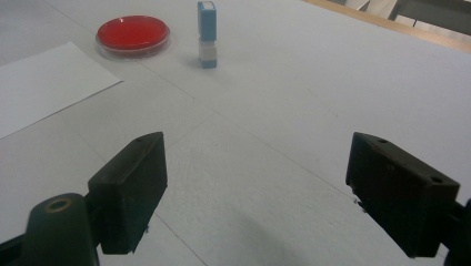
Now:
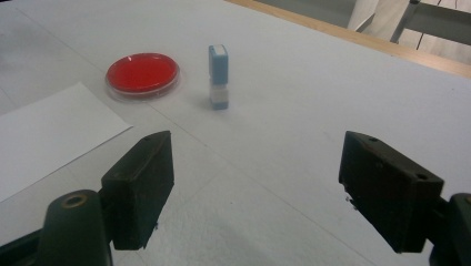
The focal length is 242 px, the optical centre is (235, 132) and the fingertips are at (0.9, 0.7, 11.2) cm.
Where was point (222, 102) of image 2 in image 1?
[211, 60]
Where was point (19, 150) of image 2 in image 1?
[10, 99]
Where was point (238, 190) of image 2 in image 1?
[224, 134]
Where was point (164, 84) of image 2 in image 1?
[155, 44]
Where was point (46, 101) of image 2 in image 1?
[36, 58]
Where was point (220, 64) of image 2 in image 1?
[208, 19]
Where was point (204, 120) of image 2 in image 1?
[194, 76]
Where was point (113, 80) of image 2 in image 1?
[104, 38]
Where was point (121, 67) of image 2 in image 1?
[112, 27]
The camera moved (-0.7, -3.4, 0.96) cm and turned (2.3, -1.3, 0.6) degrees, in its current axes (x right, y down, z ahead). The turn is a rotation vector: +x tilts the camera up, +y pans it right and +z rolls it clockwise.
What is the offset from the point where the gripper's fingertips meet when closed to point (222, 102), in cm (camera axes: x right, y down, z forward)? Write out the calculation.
In image 1: (211, 60)
Lens distortion: small
With the camera's turn undone = (211, 60) rotated by (-2.3, 1.3, -0.6) degrees = (216, 71)
Disparity in y = 71 − 102 = -31 px
Pixels from centre = 71 − 132 = -61 px
Depth = (focal length × move down − pixels from centre × move ahead) ÷ disparity = (242 × (-3.4) − (-61) × 0.96) ÷ (-31) = (-822.8 − (-58.56)) ÷ (-31) = -764.24 ÷ (-31) = 24.7 cm
Right of the camera = (x − centre x) × depth ÷ focal length = (222 − 235) × 24.7 ÷ 242 = -1.3 cm
Down from the camera = (y − centre y) × depth ÷ focal length = (102 − 132) × 24.7 ÷ 242 = -3.1 cm
From the fingertips = (right, down, depth) − fingertips = (-1.3, -3.1, 24.7) − (0.9, 0.7, 11.2) = (-2.2, -3.8, 13.5) cm
Would the fingertips close on that exact spot? no
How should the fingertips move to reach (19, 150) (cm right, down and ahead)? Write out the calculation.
In image 1: (10, 99)
Lens distortion: small
With the camera's turn undone = (10, 99) rotated by (-2.3, 1.3, -0.6) degrees = (21, 112)
Disparity in y = 112 − 150 = -38 px
Pixels from centre = 112 − 132 = -20 px
Depth = (focal length × move down − pixels from centre × move ahead) ÷ disparity = (242 × (-3.4) − (-20) × 0.96) ÷ (-38) = (-822.8 − (-19.2)) ÷ (-38) = -803.6 ÷ (-38) = 21.1 cm
Right of the camera ≈ -19.0 cm
Down from the camera ≈ 1.6 cm
From the fingertips = (right, down, depth) − fingertips = (-19.0, 1.6, 21.1) − (0.9, 0.7, 11.2) = (-19.9, 0.9, 9.9) cm
Would the fingertips close on that exact spot? no
